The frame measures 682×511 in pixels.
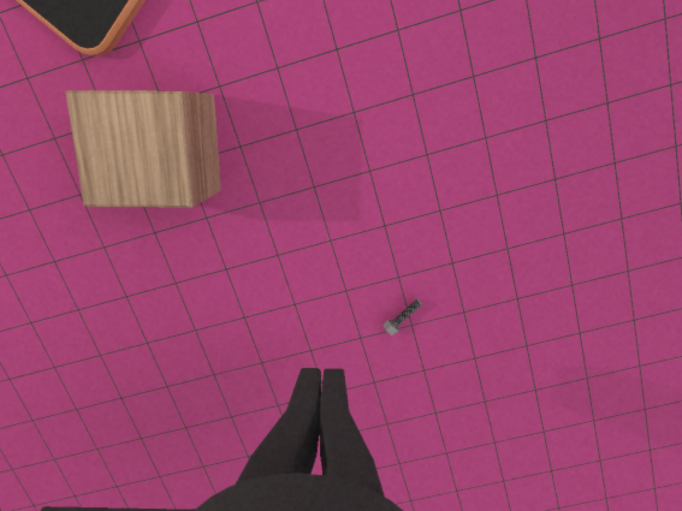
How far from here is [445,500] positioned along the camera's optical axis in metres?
0.25

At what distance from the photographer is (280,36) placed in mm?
190

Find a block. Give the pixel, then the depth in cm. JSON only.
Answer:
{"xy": [144, 147], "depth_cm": 16.6}

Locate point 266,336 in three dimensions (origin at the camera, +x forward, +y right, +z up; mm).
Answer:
(229, -36, -39)

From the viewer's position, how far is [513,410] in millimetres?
237

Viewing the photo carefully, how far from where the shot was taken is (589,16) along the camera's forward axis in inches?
7.27

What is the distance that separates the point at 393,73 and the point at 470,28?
0.03 metres

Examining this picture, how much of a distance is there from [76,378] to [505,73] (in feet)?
0.80

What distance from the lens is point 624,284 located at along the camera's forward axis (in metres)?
0.22

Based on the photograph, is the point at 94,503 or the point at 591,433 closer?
the point at 591,433

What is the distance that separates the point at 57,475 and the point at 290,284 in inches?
6.66

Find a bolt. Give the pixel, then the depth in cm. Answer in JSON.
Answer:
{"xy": [399, 319], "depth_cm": 22.0}

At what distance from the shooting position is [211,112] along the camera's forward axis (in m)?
0.19

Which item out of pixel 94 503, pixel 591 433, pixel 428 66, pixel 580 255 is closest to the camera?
pixel 428 66

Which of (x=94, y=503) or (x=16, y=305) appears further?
(x=94, y=503)

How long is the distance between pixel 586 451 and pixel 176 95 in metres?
0.25

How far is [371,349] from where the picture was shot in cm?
22.9

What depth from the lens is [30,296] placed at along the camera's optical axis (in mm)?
227

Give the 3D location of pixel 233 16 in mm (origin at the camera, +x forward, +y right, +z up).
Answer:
(189, -42, 94)
